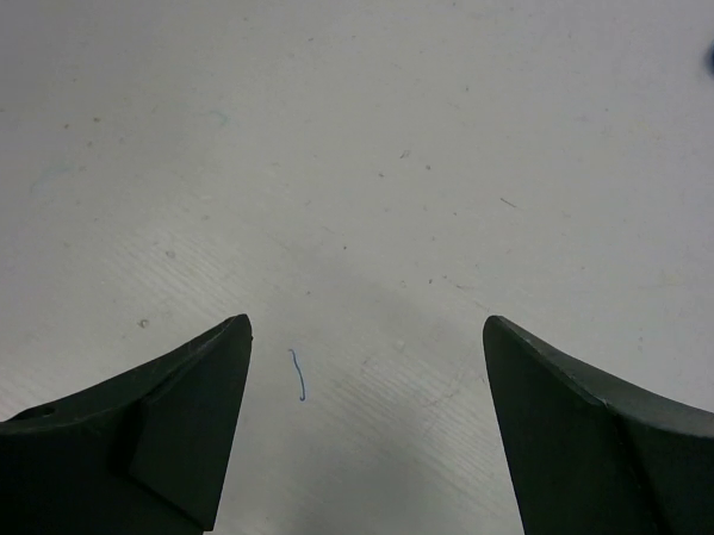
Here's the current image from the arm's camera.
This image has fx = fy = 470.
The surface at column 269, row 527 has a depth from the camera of nineteen centimetres.
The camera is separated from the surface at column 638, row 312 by twenty-three centimetres.
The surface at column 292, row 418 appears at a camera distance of twenty centimetres.
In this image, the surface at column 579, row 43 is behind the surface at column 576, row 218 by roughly six centimetres.
